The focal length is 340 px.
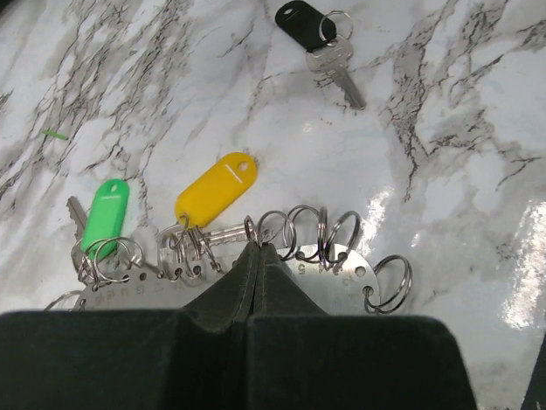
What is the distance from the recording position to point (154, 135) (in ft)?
0.686

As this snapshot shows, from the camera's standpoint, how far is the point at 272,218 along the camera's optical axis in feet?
0.537

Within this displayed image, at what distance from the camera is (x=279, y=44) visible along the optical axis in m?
0.204

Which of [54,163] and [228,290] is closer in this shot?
[228,290]

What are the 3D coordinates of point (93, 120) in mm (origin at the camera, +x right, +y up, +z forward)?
(-123, 58, 234)

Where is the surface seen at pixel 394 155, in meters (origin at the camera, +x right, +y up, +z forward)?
(0.056, 0.023, 0.156)

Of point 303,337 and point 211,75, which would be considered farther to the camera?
point 211,75

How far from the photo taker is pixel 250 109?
0.193 m

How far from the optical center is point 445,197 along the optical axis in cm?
14.2

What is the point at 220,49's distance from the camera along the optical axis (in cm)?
21.9

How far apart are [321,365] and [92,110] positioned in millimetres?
257

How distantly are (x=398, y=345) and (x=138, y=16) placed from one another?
0.302m

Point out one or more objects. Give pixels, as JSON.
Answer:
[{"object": "keyring", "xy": [322, 239]}]

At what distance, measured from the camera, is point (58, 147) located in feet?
0.771

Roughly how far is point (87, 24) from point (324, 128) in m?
0.235

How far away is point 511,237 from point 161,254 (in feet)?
0.514

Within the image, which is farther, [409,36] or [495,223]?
[409,36]

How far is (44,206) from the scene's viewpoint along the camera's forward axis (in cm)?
21.8
